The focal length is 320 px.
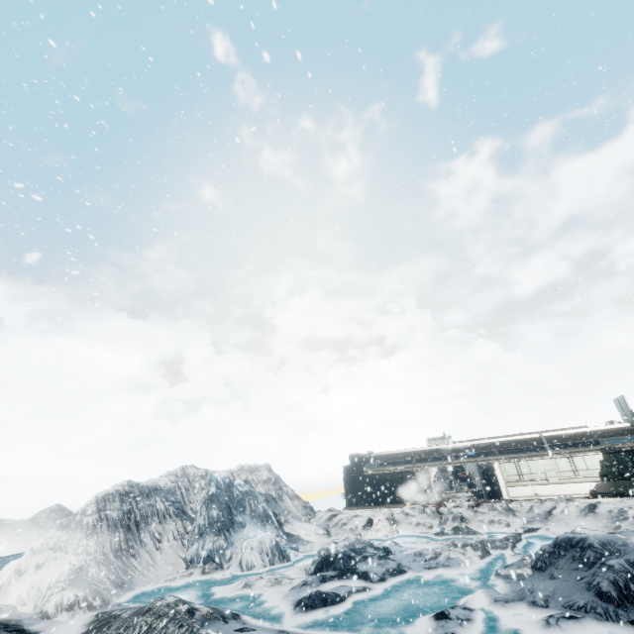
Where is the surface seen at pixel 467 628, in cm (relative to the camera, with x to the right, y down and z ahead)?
(449, 931, 948)

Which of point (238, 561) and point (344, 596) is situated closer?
point (344, 596)

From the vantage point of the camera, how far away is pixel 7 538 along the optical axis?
38344mm

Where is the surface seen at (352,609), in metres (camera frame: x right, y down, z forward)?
(1.32, 11.02, 11.94)

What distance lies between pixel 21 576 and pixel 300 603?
15.6 m

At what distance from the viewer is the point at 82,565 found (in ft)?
53.0

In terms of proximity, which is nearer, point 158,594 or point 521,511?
point 158,594

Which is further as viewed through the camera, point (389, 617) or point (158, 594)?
point (158, 594)

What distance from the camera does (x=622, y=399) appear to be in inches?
1103

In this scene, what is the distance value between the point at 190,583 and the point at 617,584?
18.2 m

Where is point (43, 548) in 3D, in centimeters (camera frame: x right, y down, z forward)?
(-1495, 1262, 1730)

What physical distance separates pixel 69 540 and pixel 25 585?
2.19m

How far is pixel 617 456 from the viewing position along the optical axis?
74.2 ft

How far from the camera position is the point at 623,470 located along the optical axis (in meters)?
22.2

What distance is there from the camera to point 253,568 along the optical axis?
17.5 meters

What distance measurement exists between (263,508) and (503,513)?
17.3 m

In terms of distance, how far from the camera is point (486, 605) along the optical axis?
10.8 m

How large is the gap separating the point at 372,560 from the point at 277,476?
16.7 meters

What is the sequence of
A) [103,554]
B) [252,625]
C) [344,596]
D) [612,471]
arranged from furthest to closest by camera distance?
[612,471] > [103,554] > [344,596] > [252,625]

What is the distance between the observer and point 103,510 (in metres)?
19.3

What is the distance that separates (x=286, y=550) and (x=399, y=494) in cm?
1373

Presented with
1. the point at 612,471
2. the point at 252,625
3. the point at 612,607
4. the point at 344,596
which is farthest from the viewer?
the point at 612,471

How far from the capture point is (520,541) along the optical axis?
17.6 meters
